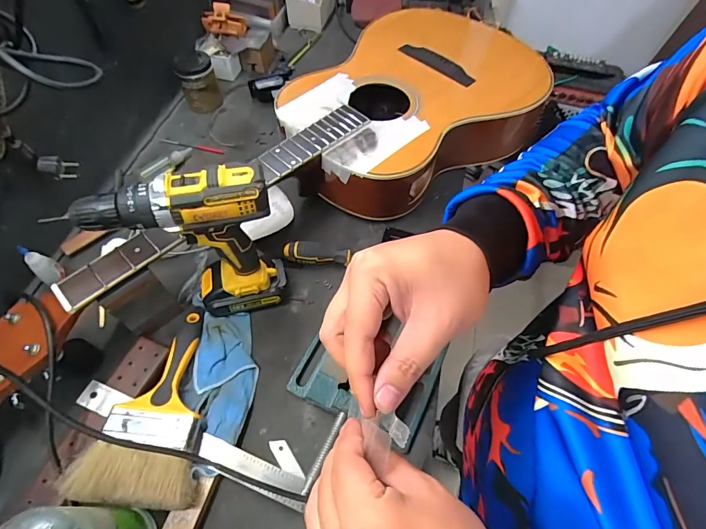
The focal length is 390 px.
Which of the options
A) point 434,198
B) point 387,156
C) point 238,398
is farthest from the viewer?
point 434,198

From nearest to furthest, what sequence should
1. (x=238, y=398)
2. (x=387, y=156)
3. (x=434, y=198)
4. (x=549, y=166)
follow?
1. (x=549, y=166)
2. (x=238, y=398)
3. (x=387, y=156)
4. (x=434, y=198)

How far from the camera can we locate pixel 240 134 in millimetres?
753

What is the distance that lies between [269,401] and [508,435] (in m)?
0.301

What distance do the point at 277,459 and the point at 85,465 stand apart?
0.630ft

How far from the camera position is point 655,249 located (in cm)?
20.6

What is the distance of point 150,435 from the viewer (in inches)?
16.76

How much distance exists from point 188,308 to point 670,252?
0.529 metres

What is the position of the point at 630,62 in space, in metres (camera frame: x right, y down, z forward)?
(0.744, -0.542, 1.053)

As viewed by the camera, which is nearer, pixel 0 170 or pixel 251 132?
pixel 0 170

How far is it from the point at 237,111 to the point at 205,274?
41.4cm

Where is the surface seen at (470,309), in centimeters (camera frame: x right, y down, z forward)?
(6.9, 2.6, 22.9)

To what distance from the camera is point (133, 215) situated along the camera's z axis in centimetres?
39.6

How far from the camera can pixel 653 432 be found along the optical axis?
0.595ft

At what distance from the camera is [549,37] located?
1093 millimetres

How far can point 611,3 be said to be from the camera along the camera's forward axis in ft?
3.311

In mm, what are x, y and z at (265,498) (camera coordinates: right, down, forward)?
(-97, 259, 434)

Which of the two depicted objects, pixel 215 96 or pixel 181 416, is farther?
pixel 215 96

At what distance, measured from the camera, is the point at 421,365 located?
22.1 centimetres

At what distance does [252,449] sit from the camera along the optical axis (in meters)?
0.460

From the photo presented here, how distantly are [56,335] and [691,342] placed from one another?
0.529 metres

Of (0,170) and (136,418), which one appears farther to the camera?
(0,170)

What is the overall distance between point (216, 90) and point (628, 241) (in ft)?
2.585
